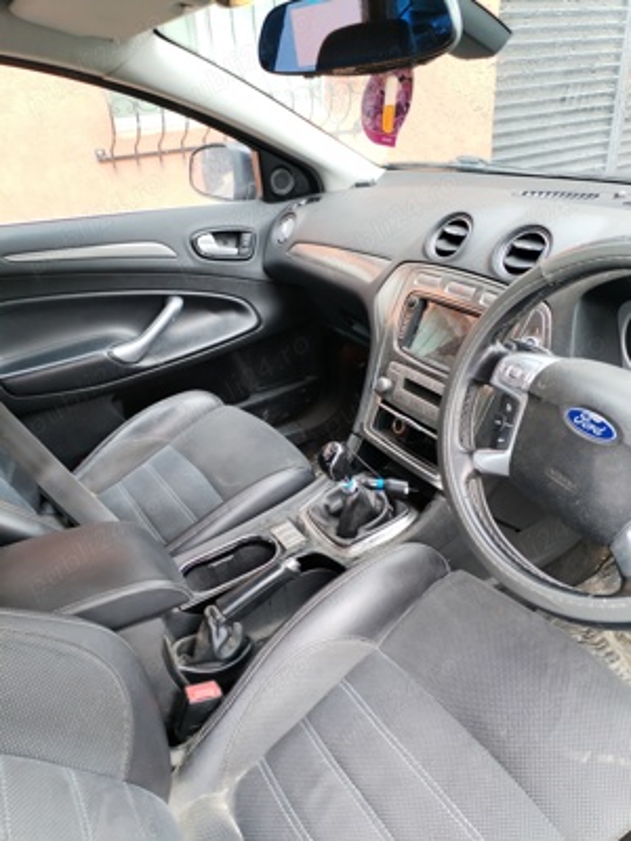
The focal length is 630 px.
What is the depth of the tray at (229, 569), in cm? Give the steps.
Opposite edges: (187, 585), (276, 546)
Real size ≈ 15.0 cm
Size in pixels = sqrt((276 - 187)^2 + (585 - 546)^2) = 97 px
Depth = focal length * real size / size in pixels = 630 * 15.0 / 97 = 97.4 cm
